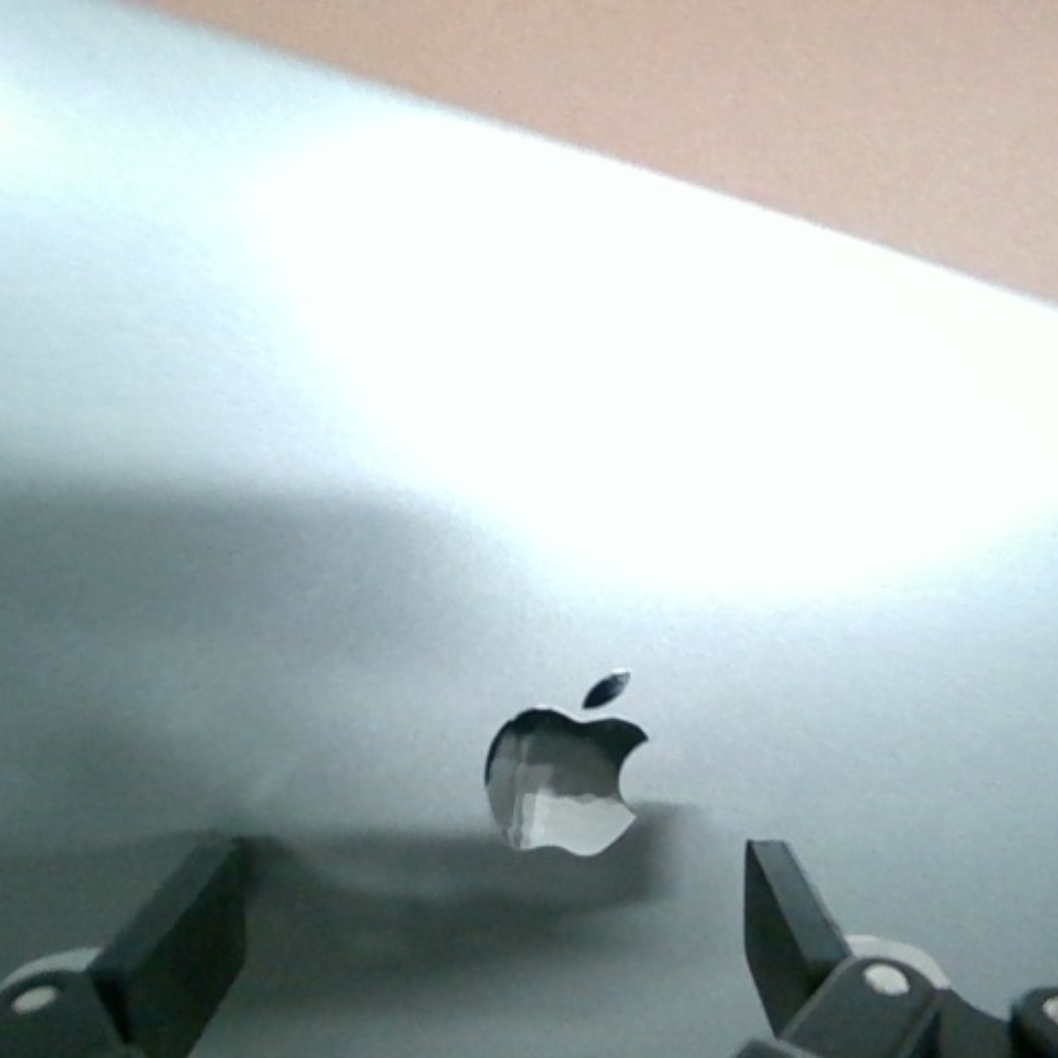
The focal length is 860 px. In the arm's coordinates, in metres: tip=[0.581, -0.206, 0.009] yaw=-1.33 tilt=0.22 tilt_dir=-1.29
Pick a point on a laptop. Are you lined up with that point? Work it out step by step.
Laptop: pixel (316, 424)
Going straight down, the gripper lands at: (494, 853)
Gap right in the picture ≈ -0.031 m
Gap up in the picture ≈ 0.084 m
Picture right, in the arm's axes = (cos(yaw), sin(yaw)) = (cos(-1.33), sin(-1.33)) = (0.238, -0.971)
Picture up, in the arm's axes = (-sin(yaw), cos(yaw)) = (0.971, 0.238)
Move = gap right · picture right + gap up · picture up = -0.031 · (0.238, -0.971) + 0.084 · (0.971, 0.238) = (0.074, 0.050) m
Goal = tip + move = (0.581, -0.206) + (0.074, 0.050) = (0.655, -0.156) m
Length of the move = √(0.074² + 0.050²) = 0.089 m
Lined up (within 0.02 m)? 0.089 ≥ 0.02, so no
